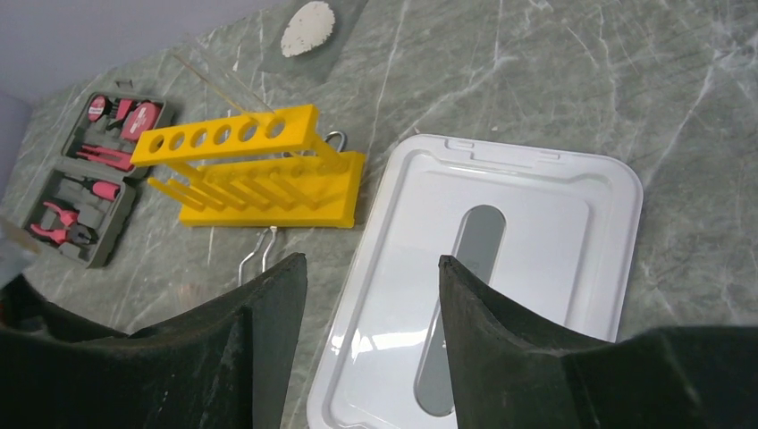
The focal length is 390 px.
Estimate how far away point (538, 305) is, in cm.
28.8
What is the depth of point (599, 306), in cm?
27.2
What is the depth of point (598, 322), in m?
0.27
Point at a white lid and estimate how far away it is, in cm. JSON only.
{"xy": [564, 196], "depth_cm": 30.7}
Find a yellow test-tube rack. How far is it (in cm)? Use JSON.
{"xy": [296, 191], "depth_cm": 37.4}
